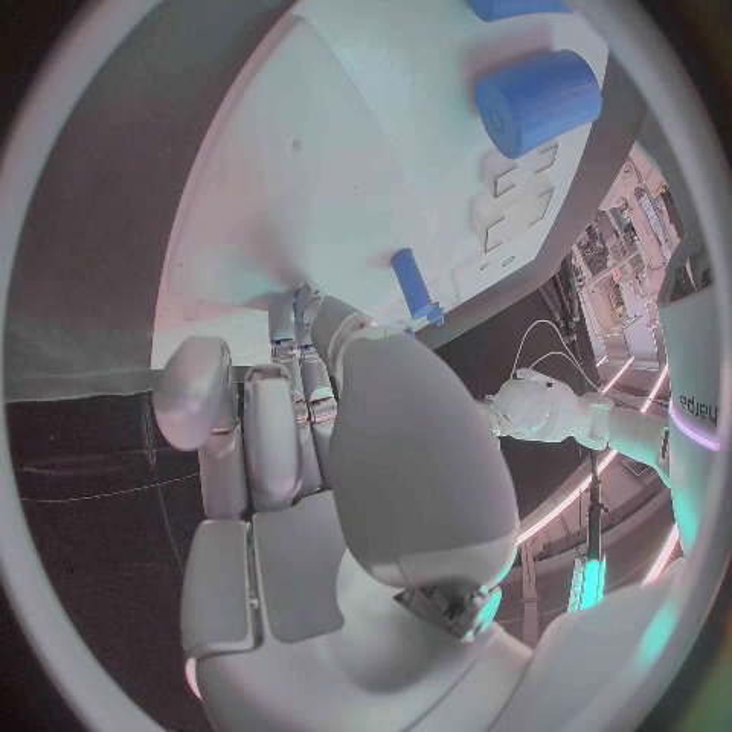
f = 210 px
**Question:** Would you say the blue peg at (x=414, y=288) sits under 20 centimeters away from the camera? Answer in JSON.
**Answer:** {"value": true}

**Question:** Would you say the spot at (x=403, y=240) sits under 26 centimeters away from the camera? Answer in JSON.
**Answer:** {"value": true}

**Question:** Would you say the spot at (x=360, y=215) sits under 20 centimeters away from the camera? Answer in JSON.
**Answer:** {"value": true}

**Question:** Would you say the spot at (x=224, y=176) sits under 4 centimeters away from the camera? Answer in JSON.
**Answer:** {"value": false}

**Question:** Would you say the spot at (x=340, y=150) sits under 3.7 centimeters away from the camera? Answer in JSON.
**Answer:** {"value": false}

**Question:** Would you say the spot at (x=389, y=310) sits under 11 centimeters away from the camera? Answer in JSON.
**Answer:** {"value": false}

